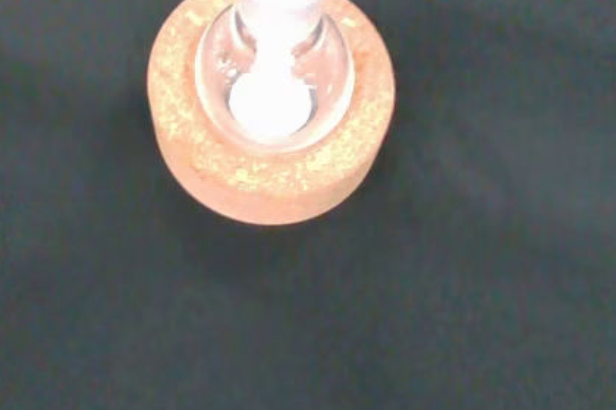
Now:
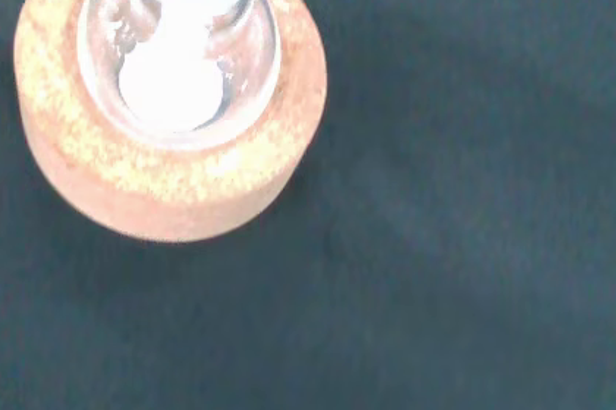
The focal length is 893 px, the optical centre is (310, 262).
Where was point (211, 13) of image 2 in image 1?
[295, 42]
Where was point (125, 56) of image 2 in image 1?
[232, 86]
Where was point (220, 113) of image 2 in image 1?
[311, 119]
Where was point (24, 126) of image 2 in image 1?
[161, 152]
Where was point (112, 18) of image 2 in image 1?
[220, 58]
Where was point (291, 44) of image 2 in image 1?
[360, 54]
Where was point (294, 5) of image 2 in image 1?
[359, 21]
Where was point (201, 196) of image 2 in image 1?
[305, 187]
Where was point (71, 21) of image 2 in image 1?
[188, 64]
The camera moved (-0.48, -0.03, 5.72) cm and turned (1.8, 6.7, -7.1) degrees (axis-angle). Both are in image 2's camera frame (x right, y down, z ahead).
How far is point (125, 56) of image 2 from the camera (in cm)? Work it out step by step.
Match in image 1: (232, 86)
Lens distortion: small
With the camera's turn undone = (232, 86) rotated by (-1.8, -6.7, 7.1) degrees = (147, 98)
Disparity in y = 98 - 56 = 42 px
Pixels from centre = 98 - 262 = -164 px
Depth = (focal length * move down - pixels from centre * move ahead) / disparity = (893 * (-0.03) - (-164) * 5.72) / 42 = (-26.79 - (-938.08)) / 42 = 911.29 / 42 = 21.7 cm
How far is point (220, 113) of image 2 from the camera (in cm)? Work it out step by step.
Match in image 1: (311, 119)
Lens distortion: small
With the camera's turn undone = (311, 119) rotated by (-1.8, -6.7, 7.1) degrees = (223, 142)
Disparity in y = 142 - 113 = 29 px
Pixels from centre = 142 - 262 = -120 px
Depth = (focal length * move down - pixels from centre * move ahead) / disparity = (893 * (-0.03) - (-120) * 5.72) / 29 = (-26.79 - (-686.4)) / 29 = 659.61 / 29 = 22.7 cm
